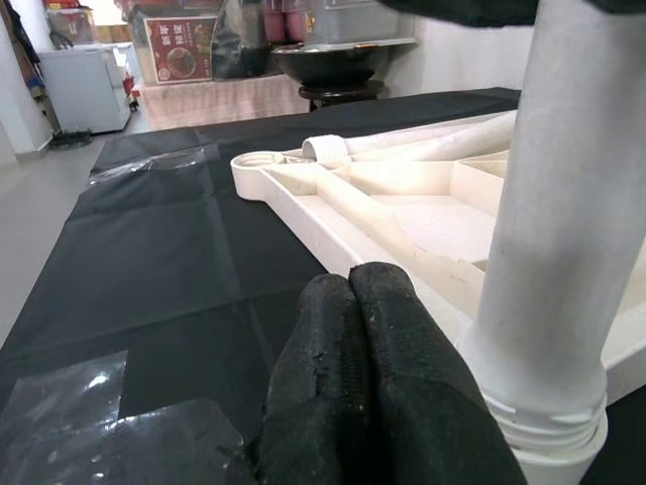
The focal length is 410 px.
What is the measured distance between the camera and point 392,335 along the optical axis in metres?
0.07

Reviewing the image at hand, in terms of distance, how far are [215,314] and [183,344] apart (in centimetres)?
2.9

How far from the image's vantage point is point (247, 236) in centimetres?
34.9

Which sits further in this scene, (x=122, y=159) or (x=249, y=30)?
(x=249, y=30)

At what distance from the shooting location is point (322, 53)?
39.31 inches

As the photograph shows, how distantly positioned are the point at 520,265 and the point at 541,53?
2.33 inches

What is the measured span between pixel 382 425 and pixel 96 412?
7.59 inches

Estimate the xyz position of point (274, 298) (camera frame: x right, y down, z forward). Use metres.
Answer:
(-0.035, 0.037, 0.273)

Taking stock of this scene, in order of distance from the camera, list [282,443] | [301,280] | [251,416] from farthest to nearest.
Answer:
1. [301,280]
2. [251,416]
3. [282,443]

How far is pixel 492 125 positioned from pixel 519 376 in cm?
37.6

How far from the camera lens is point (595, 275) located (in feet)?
0.38

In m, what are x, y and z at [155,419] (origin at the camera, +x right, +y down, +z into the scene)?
(-0.081, 0.084, 0.195)

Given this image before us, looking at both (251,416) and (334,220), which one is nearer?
(251,416)

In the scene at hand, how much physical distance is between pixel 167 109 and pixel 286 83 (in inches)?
14.11

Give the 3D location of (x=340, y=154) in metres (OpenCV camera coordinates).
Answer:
(0.013, -0.088, 0.411)

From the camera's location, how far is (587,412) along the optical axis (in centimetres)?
13.4

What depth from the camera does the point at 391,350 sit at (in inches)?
2.56

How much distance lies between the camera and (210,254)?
32.9cm

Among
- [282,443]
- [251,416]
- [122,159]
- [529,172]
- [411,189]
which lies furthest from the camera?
[122,159]

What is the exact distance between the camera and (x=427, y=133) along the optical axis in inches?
18.01

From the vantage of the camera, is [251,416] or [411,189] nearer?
[251,416]

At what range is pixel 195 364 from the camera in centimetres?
22.5

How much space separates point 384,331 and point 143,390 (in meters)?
0.19
